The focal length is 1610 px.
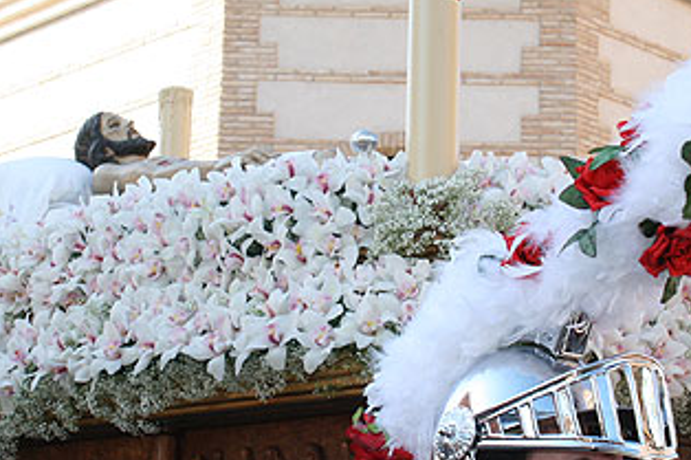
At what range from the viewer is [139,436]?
4.31 metres

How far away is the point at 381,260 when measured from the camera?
3.72 metres

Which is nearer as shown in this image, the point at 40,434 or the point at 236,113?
the point at 40,434

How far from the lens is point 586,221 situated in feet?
9.13

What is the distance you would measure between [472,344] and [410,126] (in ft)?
4.19

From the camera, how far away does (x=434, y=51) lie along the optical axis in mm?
4255

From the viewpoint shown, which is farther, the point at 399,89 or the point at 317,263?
the point at 399,89

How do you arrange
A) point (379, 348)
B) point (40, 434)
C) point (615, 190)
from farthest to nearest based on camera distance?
point (40, 434)
point (379, 348)
point (615, 190)

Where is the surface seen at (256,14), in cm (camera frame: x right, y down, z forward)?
(-77, -187, 1393)

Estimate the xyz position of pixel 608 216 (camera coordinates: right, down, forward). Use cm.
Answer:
(45, -2, 271)

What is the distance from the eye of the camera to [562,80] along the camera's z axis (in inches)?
531

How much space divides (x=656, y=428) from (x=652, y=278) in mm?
256

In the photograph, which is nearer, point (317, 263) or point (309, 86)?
point (317, 263)

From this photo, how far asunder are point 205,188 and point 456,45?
2.65 ft

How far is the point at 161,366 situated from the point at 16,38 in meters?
12.8

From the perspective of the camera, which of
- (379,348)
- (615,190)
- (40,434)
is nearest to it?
(615,190)

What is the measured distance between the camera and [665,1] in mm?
14484

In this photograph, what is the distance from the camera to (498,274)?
114 inches

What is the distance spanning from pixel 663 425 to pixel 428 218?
110cm

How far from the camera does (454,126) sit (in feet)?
13.4

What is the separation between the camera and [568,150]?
13283 mm

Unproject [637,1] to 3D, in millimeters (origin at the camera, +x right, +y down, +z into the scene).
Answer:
(2595, -2037, 14246)

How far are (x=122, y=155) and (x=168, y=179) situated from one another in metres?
0.95
